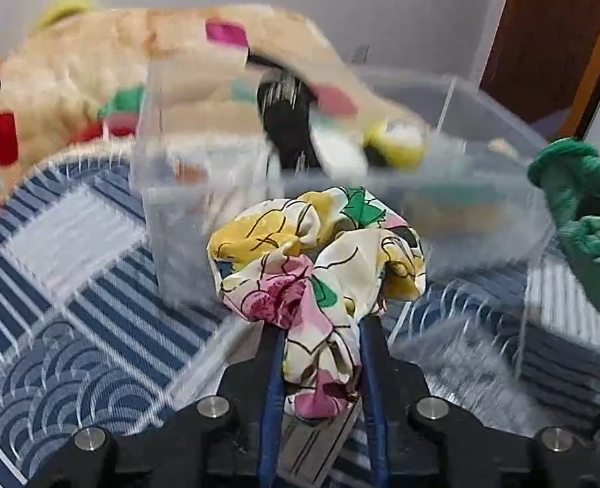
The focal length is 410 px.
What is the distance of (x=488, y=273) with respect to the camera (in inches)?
9.65

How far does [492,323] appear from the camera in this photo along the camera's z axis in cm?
21.5

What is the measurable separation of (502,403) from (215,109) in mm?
278

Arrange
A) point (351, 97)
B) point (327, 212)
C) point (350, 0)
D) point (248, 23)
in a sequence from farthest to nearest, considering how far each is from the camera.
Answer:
point (350, 0), point (248, 23), point (351, 97), point (327, 212)

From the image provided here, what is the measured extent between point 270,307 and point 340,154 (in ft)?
0.46

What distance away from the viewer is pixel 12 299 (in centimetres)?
17.8

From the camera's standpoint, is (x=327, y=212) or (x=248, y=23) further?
(x=248, y=23)

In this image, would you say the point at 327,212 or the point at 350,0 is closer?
the point at 327,212

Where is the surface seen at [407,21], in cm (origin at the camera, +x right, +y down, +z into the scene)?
(51.7, -108.7, 174.6)

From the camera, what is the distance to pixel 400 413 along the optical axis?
0.08 meters

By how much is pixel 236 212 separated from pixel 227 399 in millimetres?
93

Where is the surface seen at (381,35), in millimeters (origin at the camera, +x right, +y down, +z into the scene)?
(377, -993, 1745)

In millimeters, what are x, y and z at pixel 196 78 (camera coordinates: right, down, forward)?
(-75, -117, 269)

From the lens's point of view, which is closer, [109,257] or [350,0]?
[109,257]

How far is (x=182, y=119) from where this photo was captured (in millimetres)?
302

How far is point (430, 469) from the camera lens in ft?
0.22

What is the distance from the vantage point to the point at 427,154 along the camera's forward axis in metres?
0.36

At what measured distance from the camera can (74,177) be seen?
26.4cm

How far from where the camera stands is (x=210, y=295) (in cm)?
19.9

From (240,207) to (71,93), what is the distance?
531 mm

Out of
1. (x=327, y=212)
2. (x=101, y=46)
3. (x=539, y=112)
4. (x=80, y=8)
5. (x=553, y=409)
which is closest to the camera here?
(x=327, y=212)

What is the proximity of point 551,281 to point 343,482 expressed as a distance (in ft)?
0.66
